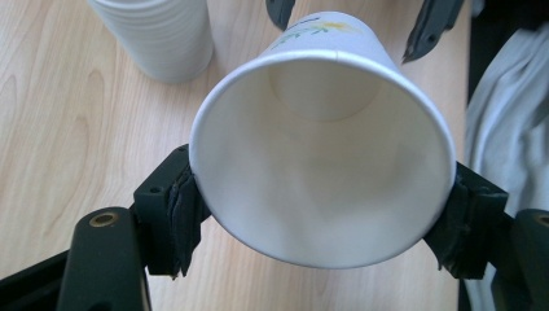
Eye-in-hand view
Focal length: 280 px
Of the spot at (421, 292) and the spot at (500, 62), the lower depth value goes to the spot at (421, 292).
Along the camera's viewing axis, the spot at (170, 200) is 0.070 metres out.
Of the spot at (457, 250) and the spot at (471, 117), the lower depth value goes to the spot at (457, 250).
The camera's distance to the spot at (262, 209) comes out to 0.098 metres.
In this image, the depth of the spot at (532, 192) is roughly 0.255 metres.
